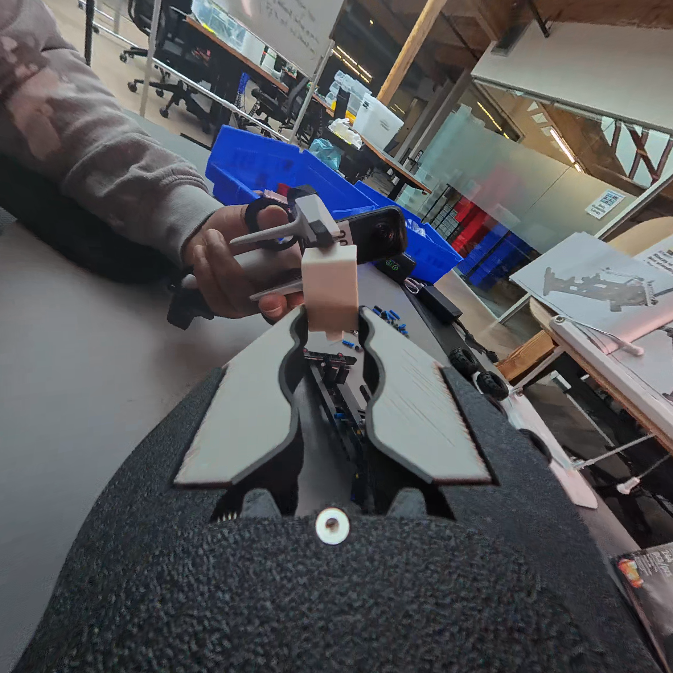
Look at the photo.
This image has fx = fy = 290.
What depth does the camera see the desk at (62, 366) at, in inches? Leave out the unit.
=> 7.6
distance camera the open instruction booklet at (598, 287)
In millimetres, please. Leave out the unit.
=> 427
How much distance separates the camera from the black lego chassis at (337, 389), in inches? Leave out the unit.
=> 10.4
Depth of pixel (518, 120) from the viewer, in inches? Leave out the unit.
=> 180.8
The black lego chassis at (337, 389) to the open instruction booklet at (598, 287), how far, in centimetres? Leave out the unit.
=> 42.9
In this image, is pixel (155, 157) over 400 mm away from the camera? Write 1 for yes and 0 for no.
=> 0
